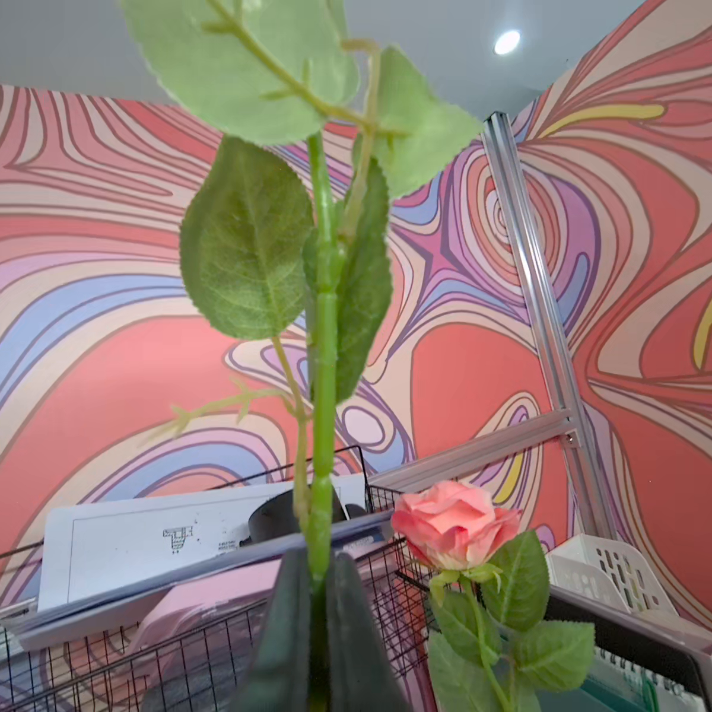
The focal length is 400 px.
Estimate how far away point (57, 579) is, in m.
0.309
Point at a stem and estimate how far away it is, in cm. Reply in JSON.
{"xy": [324, 490], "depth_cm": 8.6}
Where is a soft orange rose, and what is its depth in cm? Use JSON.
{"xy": [454, 530], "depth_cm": 25.6}
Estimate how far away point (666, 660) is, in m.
0.326
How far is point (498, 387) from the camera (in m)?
0.636
